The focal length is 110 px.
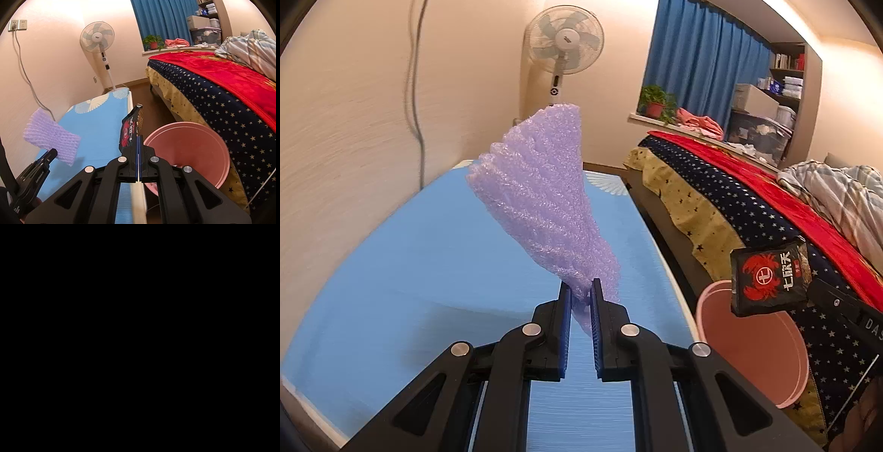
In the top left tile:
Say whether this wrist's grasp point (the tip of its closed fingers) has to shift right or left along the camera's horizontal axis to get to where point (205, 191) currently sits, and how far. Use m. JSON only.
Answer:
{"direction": "right", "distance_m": 0.043}

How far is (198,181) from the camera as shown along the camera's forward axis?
0.05 metres

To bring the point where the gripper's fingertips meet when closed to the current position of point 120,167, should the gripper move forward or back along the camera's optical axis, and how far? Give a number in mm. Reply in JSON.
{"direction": "back", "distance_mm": 59}

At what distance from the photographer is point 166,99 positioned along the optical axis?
26.20 inches

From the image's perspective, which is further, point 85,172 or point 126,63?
point 126,63

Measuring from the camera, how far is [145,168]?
0.07 metres

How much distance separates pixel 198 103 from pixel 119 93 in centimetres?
45.3

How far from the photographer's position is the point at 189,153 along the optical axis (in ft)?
1.15

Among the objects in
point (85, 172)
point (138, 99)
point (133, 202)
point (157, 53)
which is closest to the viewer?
point (85, 172)

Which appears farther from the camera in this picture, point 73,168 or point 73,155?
point 73,168

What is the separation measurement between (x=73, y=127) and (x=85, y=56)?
108.7 cm

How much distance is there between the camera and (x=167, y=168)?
67 millimetres

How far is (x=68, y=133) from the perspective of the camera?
218 mm

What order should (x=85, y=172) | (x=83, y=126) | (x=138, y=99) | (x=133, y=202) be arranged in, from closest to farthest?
(x=85, y=172), (x=133, y=202), (x=83, y=126), (x=138, y=99)

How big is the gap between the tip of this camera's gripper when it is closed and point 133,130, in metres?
0.02

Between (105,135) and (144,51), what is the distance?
1.57m

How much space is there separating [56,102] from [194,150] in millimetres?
792

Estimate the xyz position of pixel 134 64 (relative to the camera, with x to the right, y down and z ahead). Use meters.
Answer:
(-0.045, -0.771, 1.536)

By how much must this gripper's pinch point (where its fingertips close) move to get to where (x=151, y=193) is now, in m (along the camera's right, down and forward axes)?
(0.029, 0.140, 0.053)

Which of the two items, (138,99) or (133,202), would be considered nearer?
(133,202)

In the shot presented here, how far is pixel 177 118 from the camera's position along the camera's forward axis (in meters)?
0.58

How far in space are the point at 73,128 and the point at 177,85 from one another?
53.7cm

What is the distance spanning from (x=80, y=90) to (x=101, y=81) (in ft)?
2.44

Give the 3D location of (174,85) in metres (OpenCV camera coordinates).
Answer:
(0.181, -0.136, 0.489)

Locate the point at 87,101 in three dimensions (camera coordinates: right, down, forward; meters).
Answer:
(-0.351, -0.083, 0.672)

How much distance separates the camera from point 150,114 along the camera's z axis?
3.369 ft

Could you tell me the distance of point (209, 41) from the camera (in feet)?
4.56
